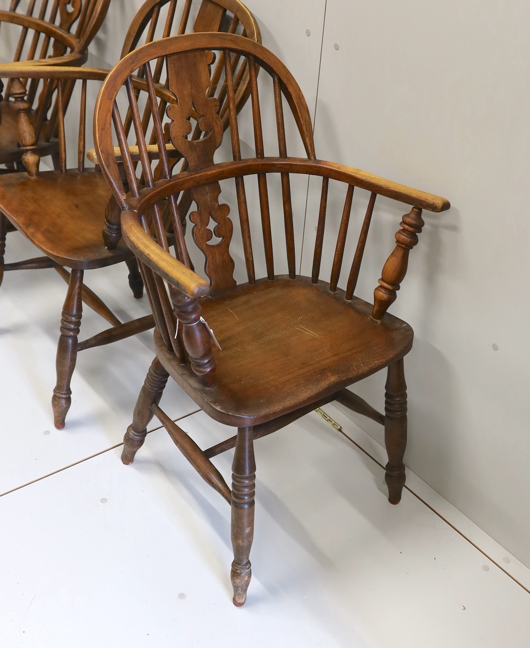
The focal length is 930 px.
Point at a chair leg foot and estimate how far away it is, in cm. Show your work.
Pixel: (242, 514)
Edges: (239, 606), (245, 428)
Size in the image = √((245 − 239)² + (606 − 428)²) = 178 px
True size ≈ 35.5 cm
Distance = focal length × true size ÷ size in the image = 930 × 35.5 ÷ 178 = 185.5 cm
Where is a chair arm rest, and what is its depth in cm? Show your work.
Pixel: (382, 186)
Edges: (312, 163), (448, 208)
Size in the image = √((448 − 312)² + (208 − 163)²) = 143 px
True size ≈ 29.8 cm
Distance = focal length × true size ÷ size in the image = 930 × 29.8 ÷ 143 = 193.8 cm
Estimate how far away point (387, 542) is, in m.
2.112
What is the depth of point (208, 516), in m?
2.161
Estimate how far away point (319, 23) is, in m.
2.078
